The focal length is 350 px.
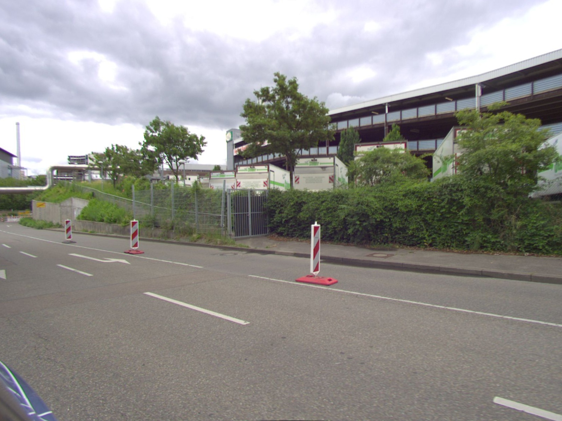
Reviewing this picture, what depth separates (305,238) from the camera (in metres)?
15.5

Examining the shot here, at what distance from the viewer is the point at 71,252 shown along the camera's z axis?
13.6 m

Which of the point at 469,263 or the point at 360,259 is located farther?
the point at 360,259

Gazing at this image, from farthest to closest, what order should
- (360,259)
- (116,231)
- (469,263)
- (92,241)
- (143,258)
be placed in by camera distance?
(116,231), (92,241), (143,258), (360,259), (469,263)

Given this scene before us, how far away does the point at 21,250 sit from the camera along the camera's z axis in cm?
1485

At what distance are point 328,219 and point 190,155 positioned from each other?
19.6 metres

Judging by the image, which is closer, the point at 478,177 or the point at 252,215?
the point at 478,177

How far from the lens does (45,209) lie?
1832 inches

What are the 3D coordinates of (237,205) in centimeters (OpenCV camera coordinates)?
(-198, -23, 1608)

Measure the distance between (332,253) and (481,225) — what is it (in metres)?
4.92

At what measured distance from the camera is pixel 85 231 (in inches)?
1142

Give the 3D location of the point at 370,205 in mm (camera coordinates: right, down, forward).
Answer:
(3353, -200, 12997)

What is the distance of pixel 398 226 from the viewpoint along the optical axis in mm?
12771

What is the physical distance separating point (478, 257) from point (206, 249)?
975 centimetres

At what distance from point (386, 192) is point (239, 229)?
685cm

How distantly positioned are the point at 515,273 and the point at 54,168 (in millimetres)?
73020

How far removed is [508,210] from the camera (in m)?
10.7

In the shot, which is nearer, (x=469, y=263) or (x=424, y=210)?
(x=469, y=263)

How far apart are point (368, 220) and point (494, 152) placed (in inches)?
182

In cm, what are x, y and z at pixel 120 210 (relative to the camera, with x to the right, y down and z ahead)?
(-1205, -2, 2690)

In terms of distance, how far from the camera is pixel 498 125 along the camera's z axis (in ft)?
43.9

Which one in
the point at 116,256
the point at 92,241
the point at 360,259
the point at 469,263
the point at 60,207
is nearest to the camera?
the point at 469,263

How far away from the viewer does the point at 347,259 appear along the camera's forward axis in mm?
10808
